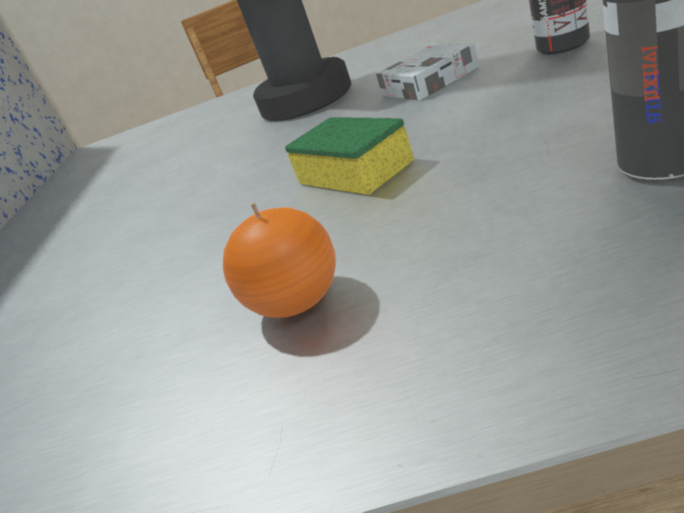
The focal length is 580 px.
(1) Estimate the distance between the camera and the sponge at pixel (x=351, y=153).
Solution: 441 mm
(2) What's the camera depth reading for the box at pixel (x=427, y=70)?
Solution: 600 mm
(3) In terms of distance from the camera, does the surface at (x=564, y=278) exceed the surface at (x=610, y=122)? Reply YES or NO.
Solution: NO
